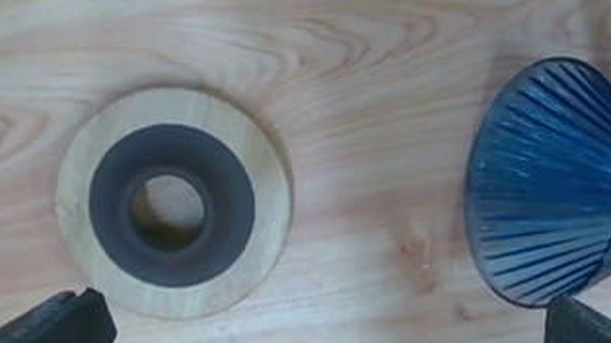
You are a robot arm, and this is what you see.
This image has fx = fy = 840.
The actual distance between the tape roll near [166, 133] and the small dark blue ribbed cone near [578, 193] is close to 16.6 cm.
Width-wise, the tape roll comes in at 10.1 cm.
